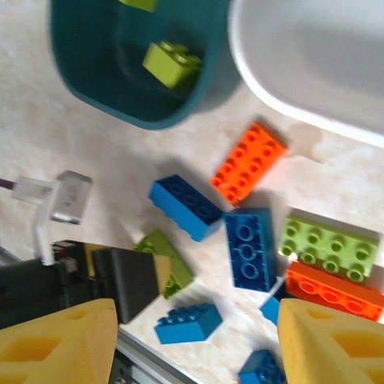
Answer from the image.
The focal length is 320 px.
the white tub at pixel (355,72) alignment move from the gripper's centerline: right by 9.8 cm / up by 5.7 cm
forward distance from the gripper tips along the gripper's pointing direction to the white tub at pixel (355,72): 13.6 cm
